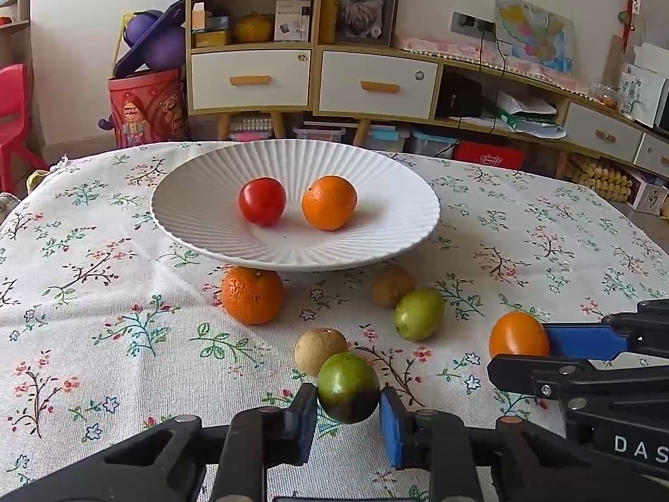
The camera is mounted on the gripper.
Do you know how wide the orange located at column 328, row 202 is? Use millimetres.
37 millimetres

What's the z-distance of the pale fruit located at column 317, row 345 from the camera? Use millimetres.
184 millimetres

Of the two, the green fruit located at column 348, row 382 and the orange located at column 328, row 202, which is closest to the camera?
the green fruit

